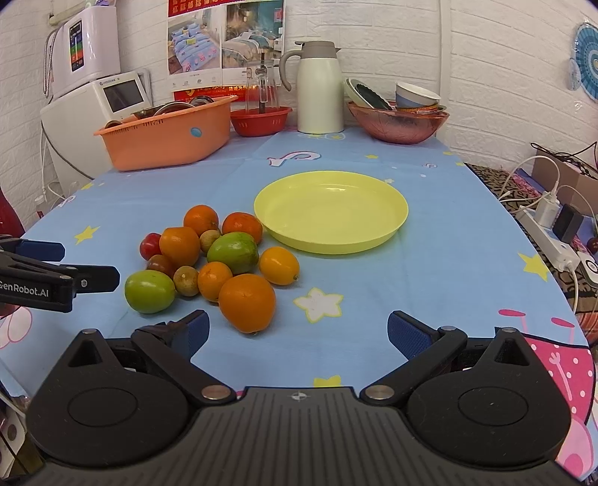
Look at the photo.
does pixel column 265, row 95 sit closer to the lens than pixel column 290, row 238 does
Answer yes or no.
No.

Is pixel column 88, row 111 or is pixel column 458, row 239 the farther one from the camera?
pixel column 88, row 111

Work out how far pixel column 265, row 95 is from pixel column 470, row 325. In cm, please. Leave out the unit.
69.0

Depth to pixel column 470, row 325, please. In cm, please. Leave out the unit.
18.8

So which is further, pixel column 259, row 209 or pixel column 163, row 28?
pixel column 163, row 28

